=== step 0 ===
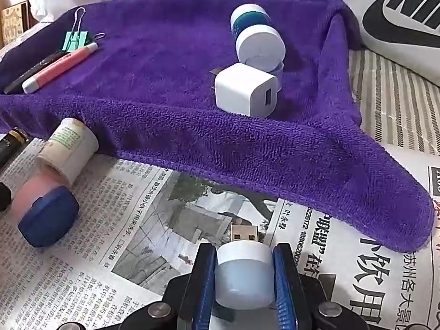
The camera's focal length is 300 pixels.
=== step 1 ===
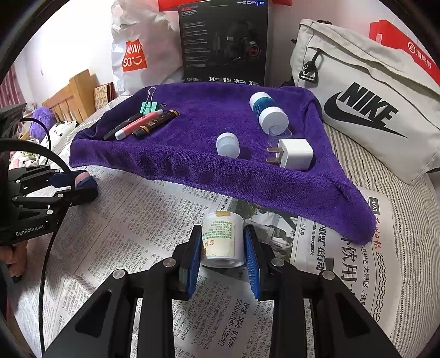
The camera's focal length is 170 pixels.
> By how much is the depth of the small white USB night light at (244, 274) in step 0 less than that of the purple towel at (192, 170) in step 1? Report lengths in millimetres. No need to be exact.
37
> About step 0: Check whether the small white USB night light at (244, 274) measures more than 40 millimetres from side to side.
no
